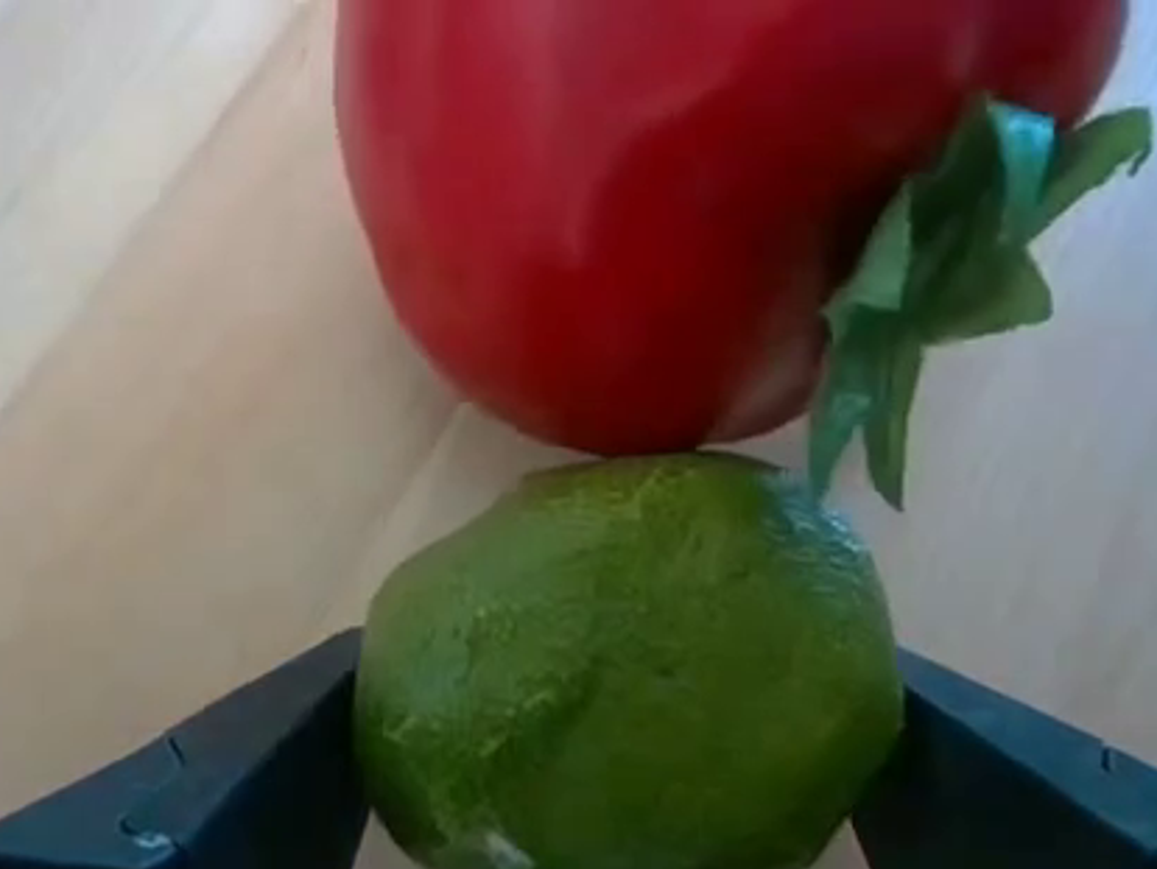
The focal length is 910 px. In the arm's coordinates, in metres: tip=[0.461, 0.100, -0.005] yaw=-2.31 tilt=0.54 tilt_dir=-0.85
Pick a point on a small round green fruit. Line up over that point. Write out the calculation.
Small round green fruit: at (624, 699)
Going straight down, the gripper lands at: (608, 670)
Error right in the image ≈ -0.004 m
Error up in the image ≈ -0.003 m
Image right, in the arm's axes = (cos(yaw), sin(yaw)) = (cos(-2.31), sin(-2.31)) = (-0.674, -0.739)
Image up, in the arm's axes = (-sin(yaw), cos(yaw)) = (0.739, -0.674)
Move = error right * image right + error up * image up = -0.004 * (-0.674, -0.739) + (-0.003) * (0.739, -0.674) = (0.000, 0.005) m
Target = tip + move = (0.461, 0.100) + (0.000, 0.005) = (0.461, 0.105) m
Length of the move = sqrt(0.000^2 + 0.005^2) = 0.005 m
Lined up before the move (within 0.02 m)? 0.005 < 0.02, so yes
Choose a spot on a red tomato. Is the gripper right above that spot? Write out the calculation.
Red tomato: at (714, 199)
Going straight down, the gripper lands at: (608, 670)
Error right in the image ≈ 0.002 m
Error up in the image ≈ 0.034 m
Image right, in the arm's axes = (cos(yaw), sin(yaw)) = (cos(-2.31), sin(-2.31)) = (-0.674, -0.739)
Image up, in the arm's axes = (-sin(yaw), cos(yaw)) = (0.739, -0.674)
Move = error right * image right + error up * image up = 0.002 * (-0.674, -0.739) + 0.034 * (0.739, -0.674) = (0.024, -0.024) m
Target = tip + move = (0.461, 0.100) + (0.024, -0.024) = (0.485, 0.076) m
Length of the move = sqrt(0.024^2 + (-0.024)^2) = 0.034 m
Lined up (within 0.02 m)? 0.034 >= 0.02, so no
